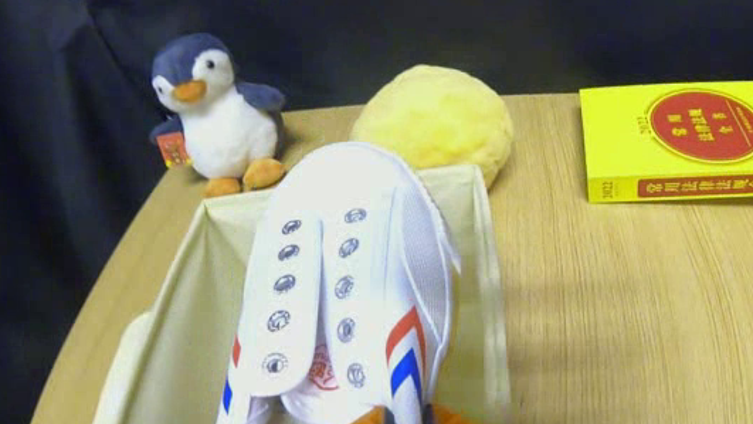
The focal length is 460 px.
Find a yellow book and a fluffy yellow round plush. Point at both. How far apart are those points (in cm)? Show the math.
Yellow book: pixel (705, 139), depth ≈ 40.8 cm
Fluffy yellow round plush: pixel (433, 118), depth ≈ 41.8 cm
Offset across the image ≈ 28.7 cm
Depth offset = 41.8 − 40.8 = 1.0 cm
Straight-line distance = √(offset across the image² + depth offset²) = √(28.7² + 1.0²) = 28.7 cm
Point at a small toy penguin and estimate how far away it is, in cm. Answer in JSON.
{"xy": [226, 111], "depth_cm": 49.1}
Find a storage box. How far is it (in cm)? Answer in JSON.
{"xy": [162, 387], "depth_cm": 22.8}
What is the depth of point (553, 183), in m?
0.491
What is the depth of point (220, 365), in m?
0.283
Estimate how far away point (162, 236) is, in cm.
53.7
